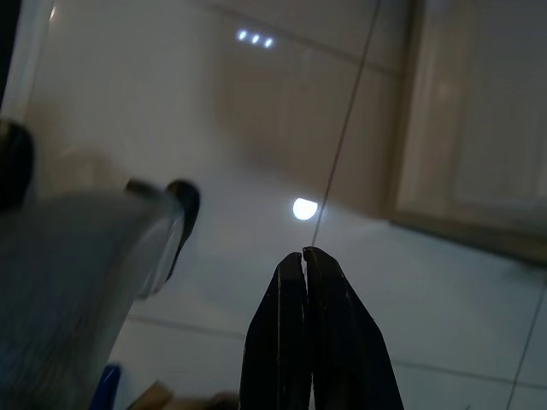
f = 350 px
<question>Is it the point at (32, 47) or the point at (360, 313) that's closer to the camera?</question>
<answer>The point at (360, 313)</answer>
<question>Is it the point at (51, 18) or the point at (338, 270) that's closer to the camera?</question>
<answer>The point at (338, 270)</answer>
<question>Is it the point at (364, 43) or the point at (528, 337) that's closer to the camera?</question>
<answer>The point at (364, 43)</answer>
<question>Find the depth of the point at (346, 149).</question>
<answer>67.2 centimeters</answer>
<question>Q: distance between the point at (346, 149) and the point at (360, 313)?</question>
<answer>62.1 centimeters</answer>
